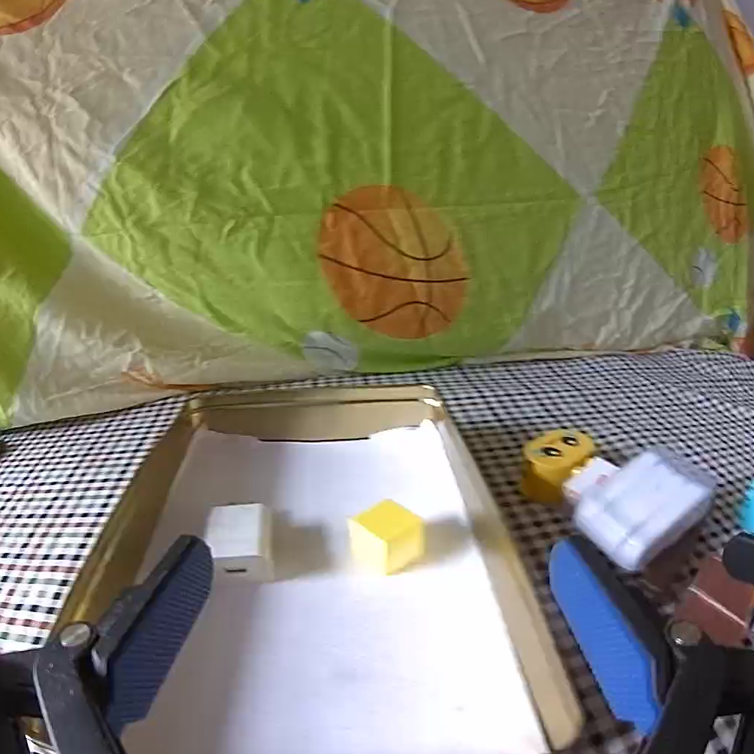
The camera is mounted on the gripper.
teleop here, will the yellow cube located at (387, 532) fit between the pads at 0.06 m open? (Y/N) Y
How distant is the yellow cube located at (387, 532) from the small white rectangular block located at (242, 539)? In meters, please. 0.077 m
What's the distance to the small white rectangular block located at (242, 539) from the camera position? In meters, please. 0.225 m
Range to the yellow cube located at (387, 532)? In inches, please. 9.0 in
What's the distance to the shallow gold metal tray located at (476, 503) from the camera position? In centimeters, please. 23.7 cm
